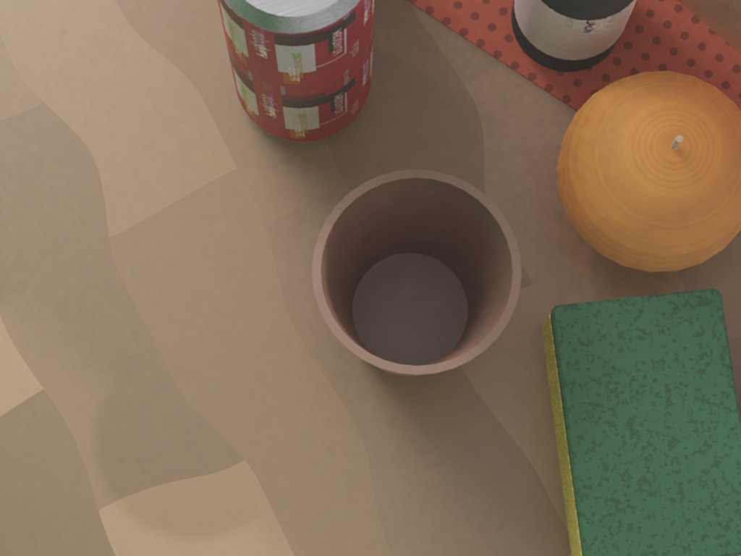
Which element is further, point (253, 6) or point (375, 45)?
point (375, 45)

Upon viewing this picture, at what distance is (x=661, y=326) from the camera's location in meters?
0.646

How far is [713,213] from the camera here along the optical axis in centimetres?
63.1

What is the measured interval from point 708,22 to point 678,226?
113 millimetres

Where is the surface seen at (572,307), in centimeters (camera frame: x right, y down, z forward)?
(7.3, 1.1, 64.7)

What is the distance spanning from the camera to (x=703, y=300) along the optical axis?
64.8cm

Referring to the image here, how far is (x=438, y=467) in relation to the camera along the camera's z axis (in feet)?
2.204

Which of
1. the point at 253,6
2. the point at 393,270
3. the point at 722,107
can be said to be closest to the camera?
the point at 253,6

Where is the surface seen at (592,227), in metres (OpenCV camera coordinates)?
(0.080, -0.018, 0.644)

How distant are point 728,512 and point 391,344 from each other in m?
0.139

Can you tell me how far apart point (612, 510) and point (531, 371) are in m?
0.070

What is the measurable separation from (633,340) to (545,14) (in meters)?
0.122

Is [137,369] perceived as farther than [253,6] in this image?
Yes

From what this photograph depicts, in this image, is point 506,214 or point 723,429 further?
point 506,214

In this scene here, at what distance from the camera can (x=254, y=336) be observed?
681 millimetres

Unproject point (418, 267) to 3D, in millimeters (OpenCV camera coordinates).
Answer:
(18, -4, 683)

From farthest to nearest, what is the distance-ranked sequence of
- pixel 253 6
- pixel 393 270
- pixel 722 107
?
pixel 393 270, pixel 722 107, pixel 253 6

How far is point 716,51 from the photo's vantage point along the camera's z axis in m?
0.704

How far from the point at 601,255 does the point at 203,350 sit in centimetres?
15.4

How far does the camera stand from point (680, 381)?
642 millimetres

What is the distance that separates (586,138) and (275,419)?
0.514 ft

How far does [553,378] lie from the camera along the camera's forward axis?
660 mm

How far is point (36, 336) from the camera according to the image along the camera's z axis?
68.0cm
